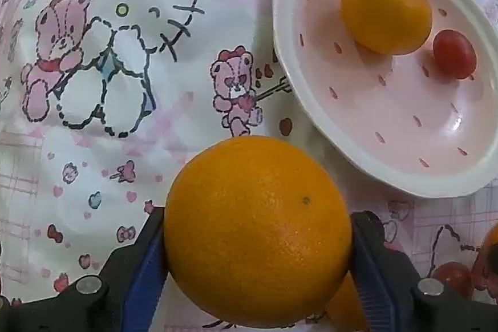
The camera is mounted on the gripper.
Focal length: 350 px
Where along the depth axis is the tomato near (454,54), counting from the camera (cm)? Roughly 22cm
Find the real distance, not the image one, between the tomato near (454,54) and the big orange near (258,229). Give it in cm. Roughly 21cm
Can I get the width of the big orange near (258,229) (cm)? Roughly 5cm
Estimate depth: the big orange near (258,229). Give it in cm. Roughly 9cm
